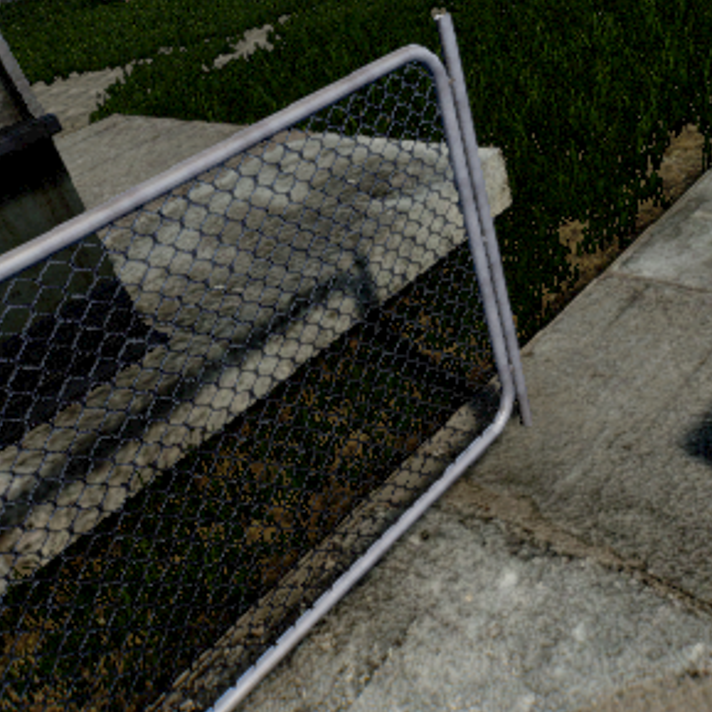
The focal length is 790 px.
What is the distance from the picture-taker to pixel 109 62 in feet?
58.5

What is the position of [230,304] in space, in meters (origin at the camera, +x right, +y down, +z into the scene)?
(-0.84, -0.37, 5.30)

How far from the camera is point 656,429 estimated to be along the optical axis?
4055mm

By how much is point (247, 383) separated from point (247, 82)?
28.0 ft

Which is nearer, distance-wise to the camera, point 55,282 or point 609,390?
point 609,390

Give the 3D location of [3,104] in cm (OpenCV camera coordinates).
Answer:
(-203, -147, 444)

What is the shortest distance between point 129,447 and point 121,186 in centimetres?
428

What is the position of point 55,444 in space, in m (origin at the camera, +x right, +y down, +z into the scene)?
(-1.66, 0.46, 4.49)

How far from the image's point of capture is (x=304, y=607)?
3.78m

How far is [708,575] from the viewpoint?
335cm

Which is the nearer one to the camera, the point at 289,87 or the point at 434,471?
the point at 434,471

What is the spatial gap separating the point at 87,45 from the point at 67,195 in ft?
60.8

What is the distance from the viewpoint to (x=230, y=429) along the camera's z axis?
5.19 m

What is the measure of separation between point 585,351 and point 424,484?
133 cm

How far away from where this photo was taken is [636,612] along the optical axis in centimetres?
330

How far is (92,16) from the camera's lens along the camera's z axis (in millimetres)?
25393

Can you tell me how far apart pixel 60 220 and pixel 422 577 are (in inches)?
118

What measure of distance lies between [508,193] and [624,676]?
4.23m

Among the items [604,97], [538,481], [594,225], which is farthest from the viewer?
[604,97]

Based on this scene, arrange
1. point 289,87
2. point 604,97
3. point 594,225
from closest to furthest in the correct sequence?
point 594,225, point 604,97, point 289,87

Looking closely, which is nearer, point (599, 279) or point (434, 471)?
point (434, 471)

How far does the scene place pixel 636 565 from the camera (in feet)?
11.4

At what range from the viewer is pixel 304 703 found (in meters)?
3.40
